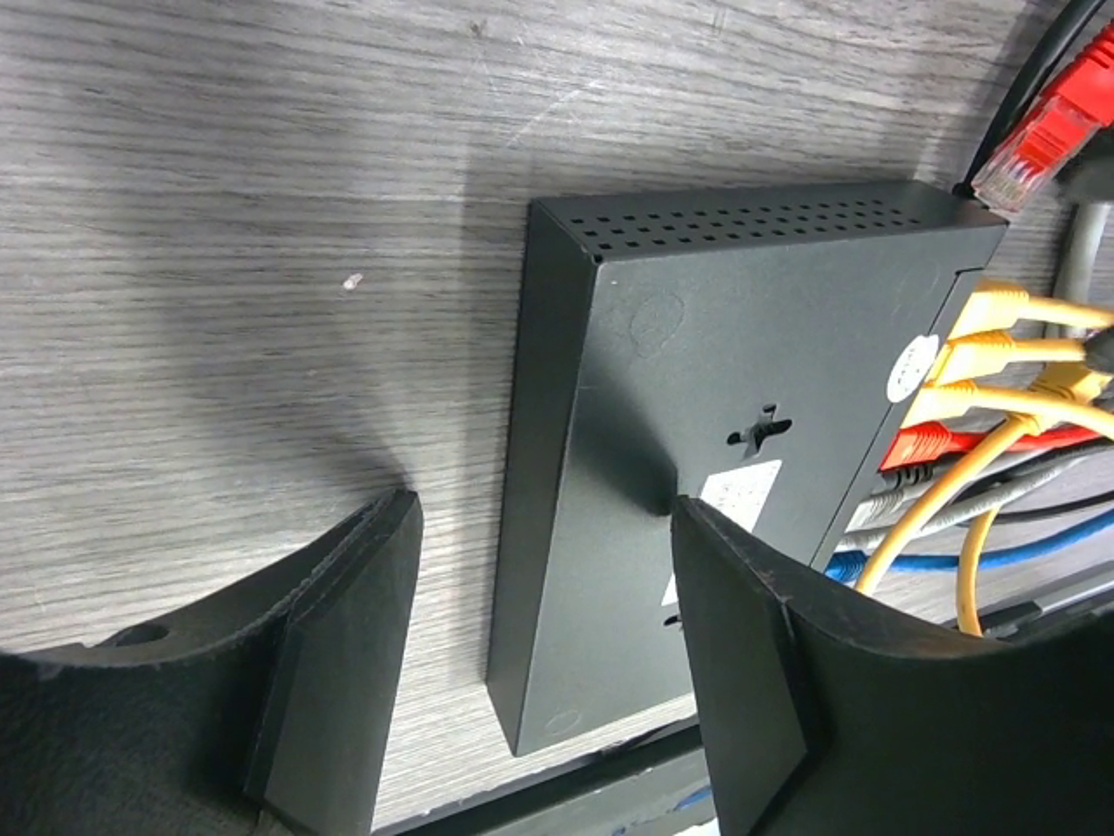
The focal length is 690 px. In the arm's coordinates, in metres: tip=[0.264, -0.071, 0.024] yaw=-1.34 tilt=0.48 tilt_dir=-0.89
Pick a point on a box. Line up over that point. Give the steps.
Box: pixel (749, 401)
Where the gripper would land: (543, 505)
Error right in the image ≈ 0.041 m
Error up in the image ≈ 0.024 m
Image right, in the arm's axes = (cos(yaw), sin(yaw)) = (cos(-1.34), sin(-1.34)) = (0.229, -0.973)
Image up, in the arm's axes = (-sin(yaw), cos(yaw)) = (0.973, 0.229)
Move = error right * image right + error up * image up = 0.041 * (0.229, -0.973) + 0.024 * (0.973, 0.229) = (0.033, -0.034) m
New position = tip + move = (0.264, -0.071) + (0.033, -0.034) = (0.297, -0.105) m
Distance to move = sqrt(0.033^2 + (-0.034)^2) = 0.047 m
Lined up to begin with (within 0.02 m)? 0.047 >= 0.02, so no
